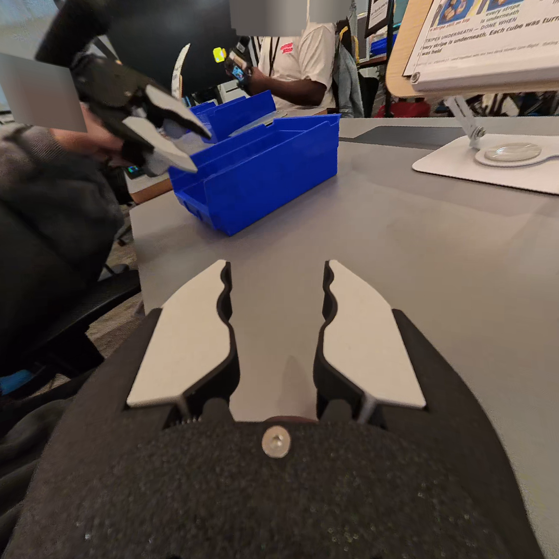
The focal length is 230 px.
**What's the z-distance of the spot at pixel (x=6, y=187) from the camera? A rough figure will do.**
12 inches.

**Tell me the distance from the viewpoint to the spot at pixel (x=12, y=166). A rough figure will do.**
12 inches.

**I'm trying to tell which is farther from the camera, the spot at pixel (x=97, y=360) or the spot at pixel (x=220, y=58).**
The spot at pixel (x=220, y=58).

